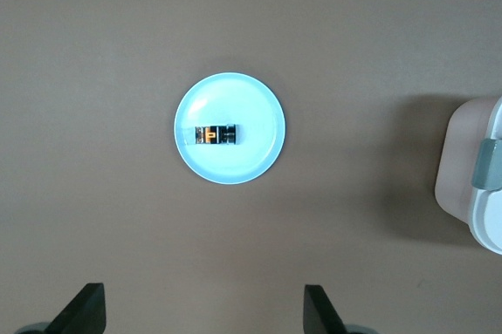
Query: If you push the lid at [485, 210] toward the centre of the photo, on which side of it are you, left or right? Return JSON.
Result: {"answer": "right"}
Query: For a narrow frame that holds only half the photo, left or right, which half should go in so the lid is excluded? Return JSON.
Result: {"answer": "left"}
